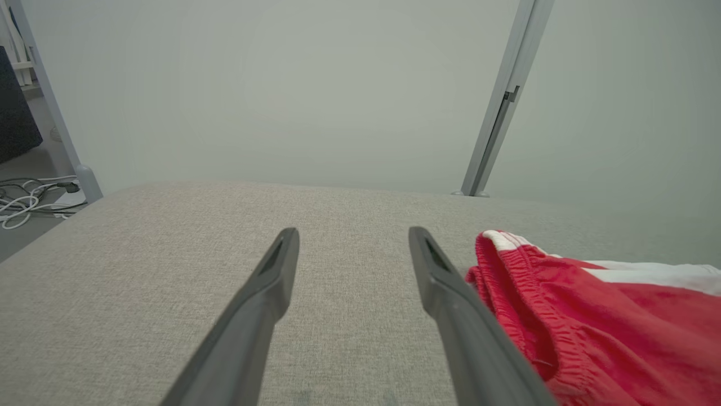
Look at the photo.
- Is point (342, 54) nearer to the point the photo was taken from than point (584, 315)?
- nope
- I'd like to know which is nearer the camera: point (175, 276) or point (203, 29).
- Point (175, 276) is closer to the camera.
- Tell me: point (410, 149) or point (353, 48), which is nearer the camera?
- Pretty sure it's point (353, 48).
